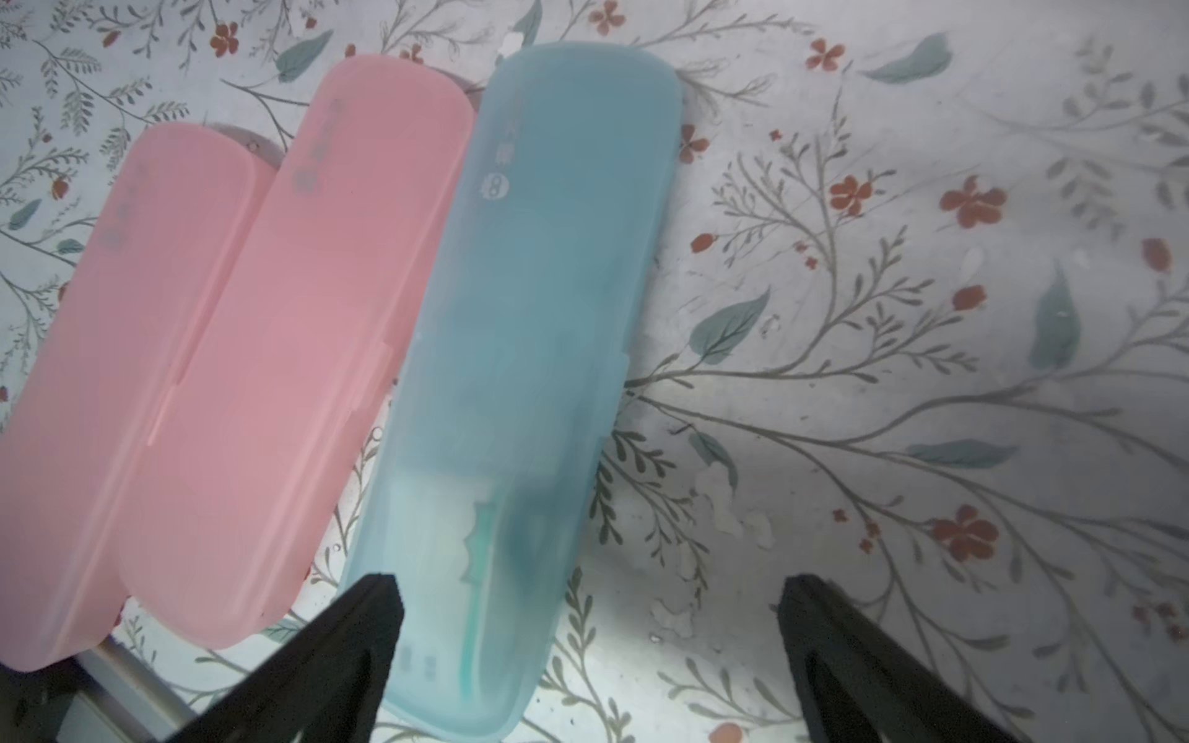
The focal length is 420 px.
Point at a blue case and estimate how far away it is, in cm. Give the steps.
Location: (535, 334)
Edge pixels: (407, 357), (616, 415)
Apparent size = √((616 − 407)² + (415 − 357)²) = 217 px
Real size ≈ 7.7 cm
Depth = focal length × real size / apparent size = 420 × 7.7 / 217 = 14.9 cm
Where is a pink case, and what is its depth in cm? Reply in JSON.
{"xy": [308, 361], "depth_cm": 15.7}
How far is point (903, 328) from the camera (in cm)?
13.5
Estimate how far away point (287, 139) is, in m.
0.199
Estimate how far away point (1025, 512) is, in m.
0.122
